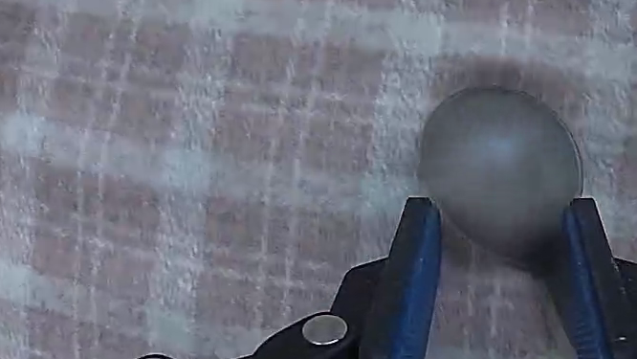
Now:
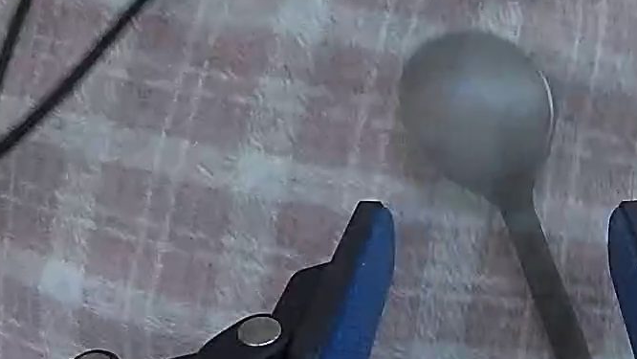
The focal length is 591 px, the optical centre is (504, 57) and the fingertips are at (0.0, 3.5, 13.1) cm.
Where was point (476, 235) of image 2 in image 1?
[430, 64]
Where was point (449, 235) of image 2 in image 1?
[402, 64]
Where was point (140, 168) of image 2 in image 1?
[104, 13]
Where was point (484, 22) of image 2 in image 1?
out of view
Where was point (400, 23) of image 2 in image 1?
out of view
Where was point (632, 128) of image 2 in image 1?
out of view
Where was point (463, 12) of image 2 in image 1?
out of view
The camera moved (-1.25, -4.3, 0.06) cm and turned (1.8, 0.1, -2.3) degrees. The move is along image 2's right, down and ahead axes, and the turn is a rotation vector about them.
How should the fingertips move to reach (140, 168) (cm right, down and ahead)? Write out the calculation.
Same point in image 1: (104, 13)
Lens distortion: too large to triangulate
Depth by eye ≈ 13.7 cm
Right of the camera ≈ -9.9 cm
Down from the camera ≈ 3.0 cm
From the fingertips = (right, down, depth) - fingertips = (-9.9, 3.0, 13.7) - (0.0, 3.5, 13.1) = (-9.9, -0.5, 0.6) cm
Is that point where the fingertips would close? no
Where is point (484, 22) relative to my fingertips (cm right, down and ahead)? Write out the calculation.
Same point in image 1: out of view, so can't triangulate
Depth by eye ≈ 16.8 cm
Right of the camera = (x - centre x) · depth / focal length = (484 - 504) · 16.8 / 591 = -0.6 cm
Down from the camera = (y - centre y) · depth / focal length = (22 - 57) · 16.8 / 591 = -1.0 cm
From the fingertips = (right, down, depth) - fingertips = (-0.6, -1.0, 16.8) - (0.0, 3.5, 13.1) = (-0.6, -4.5, 3.7) cm
Is that point where the fingertips would close? no
